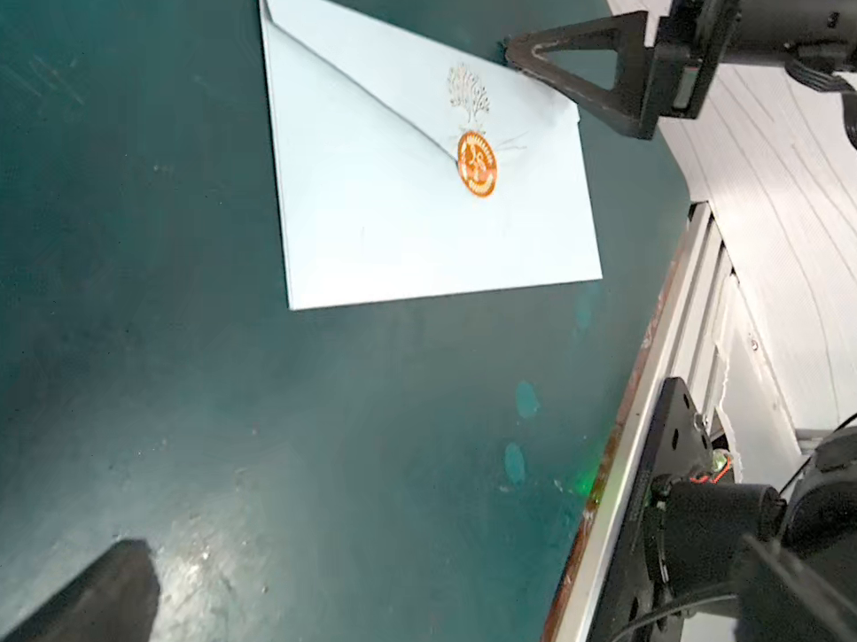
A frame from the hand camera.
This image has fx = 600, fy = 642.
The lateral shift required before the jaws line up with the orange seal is 0.5 in right.
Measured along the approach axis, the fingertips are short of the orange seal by 8.1 in.
